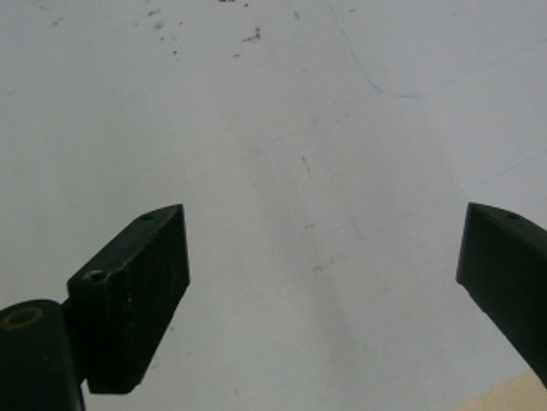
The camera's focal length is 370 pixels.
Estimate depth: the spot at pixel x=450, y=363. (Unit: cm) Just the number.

23

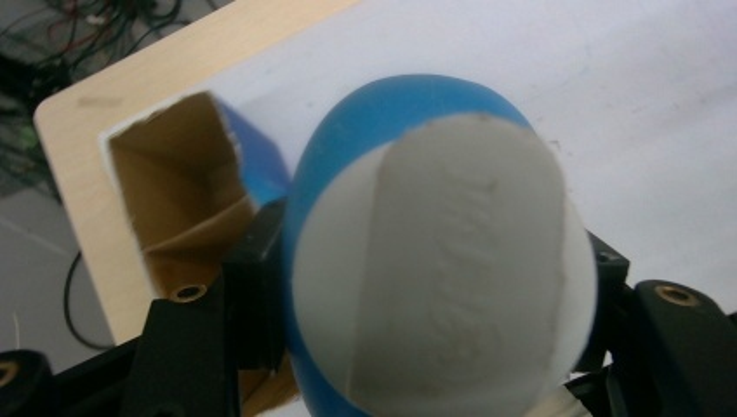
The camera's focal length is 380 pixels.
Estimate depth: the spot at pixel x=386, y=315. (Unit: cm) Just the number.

6

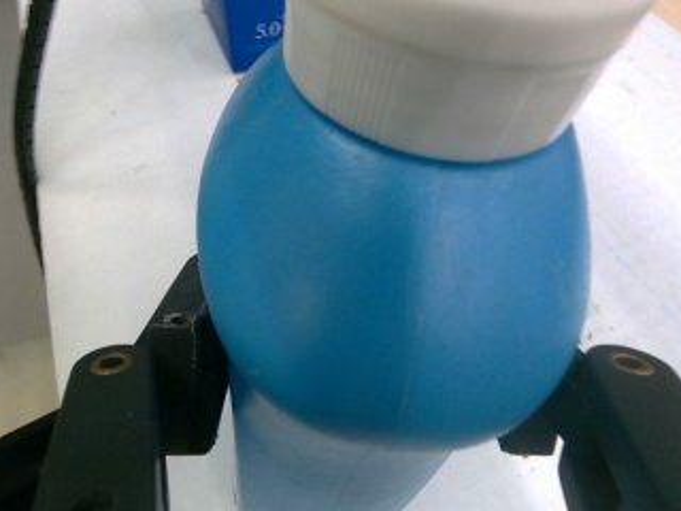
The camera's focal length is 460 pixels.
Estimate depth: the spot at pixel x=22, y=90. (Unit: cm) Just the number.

22

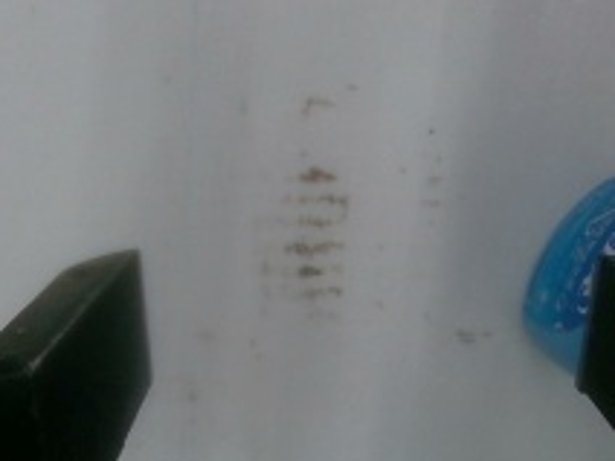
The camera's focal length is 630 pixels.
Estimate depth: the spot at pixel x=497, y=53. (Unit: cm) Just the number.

28

